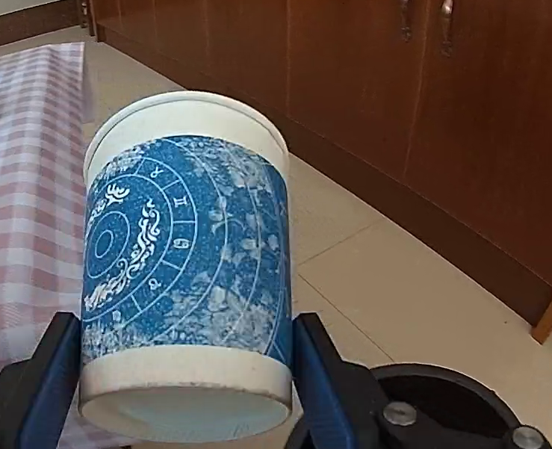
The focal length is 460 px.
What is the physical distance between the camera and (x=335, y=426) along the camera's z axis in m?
0.083

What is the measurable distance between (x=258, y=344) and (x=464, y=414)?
41.9 centimetres

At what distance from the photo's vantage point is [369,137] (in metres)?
0.956

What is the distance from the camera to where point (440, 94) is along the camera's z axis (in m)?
0.764

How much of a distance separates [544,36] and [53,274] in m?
0.695

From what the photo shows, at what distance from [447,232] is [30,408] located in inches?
35.18

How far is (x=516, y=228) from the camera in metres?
0.734

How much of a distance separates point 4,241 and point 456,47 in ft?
2.393

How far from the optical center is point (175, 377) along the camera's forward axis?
88mm

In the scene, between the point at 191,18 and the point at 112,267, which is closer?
the point at 112,267

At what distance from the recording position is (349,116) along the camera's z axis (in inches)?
38.46

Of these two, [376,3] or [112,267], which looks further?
[376,3]

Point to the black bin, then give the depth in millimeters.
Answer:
(463, 399), 416 millimeters

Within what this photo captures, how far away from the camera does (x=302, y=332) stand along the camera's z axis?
0.111m

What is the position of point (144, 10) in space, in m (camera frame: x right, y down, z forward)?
(-0.475, -0.819, 1.558)

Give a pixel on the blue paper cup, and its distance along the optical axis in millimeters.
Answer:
[187, 257], 100 millimeters

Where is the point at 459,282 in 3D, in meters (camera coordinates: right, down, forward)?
(0.368, 0.116, 0.860)

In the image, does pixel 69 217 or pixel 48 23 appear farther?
pixel 48 23

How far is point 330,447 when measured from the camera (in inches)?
3.31
